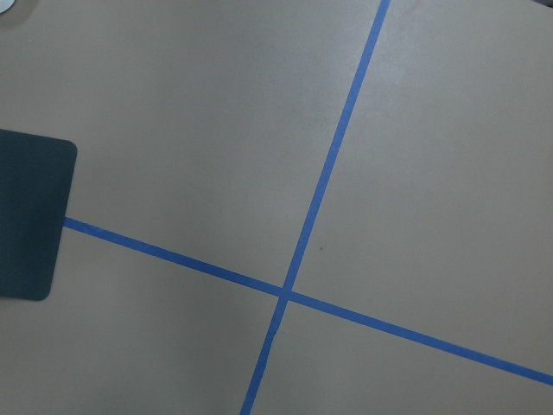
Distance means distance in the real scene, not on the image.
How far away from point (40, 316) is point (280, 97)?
33.3cm

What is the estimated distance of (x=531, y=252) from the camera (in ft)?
1.440

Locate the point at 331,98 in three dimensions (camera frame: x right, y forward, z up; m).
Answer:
(0.059, 0.432, 0.116)

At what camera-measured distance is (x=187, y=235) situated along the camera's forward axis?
0.414 meters

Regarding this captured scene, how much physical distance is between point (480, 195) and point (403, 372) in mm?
209

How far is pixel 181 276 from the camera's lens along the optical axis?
41.2 cm

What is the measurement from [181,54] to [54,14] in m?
0.138

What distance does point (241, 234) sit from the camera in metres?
0.418

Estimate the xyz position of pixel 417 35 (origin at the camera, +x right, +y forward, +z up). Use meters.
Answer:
(0.156, 0.441, 0.190)

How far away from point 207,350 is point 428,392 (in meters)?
0.238

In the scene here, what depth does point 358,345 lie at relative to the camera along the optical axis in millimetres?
421

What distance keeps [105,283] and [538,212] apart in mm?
472

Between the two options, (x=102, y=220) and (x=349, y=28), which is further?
(x=349, y=28)

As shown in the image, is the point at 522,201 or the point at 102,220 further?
the point at 522,201

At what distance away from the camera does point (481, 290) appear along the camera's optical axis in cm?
43.3

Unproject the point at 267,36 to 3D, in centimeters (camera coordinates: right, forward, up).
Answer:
(-1.0, 43.0, 18.3)

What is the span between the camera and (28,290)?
39.7cm

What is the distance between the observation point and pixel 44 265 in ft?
1.313

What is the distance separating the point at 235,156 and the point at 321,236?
12.5 centimetres

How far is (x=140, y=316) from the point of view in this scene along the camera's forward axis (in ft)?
1.335
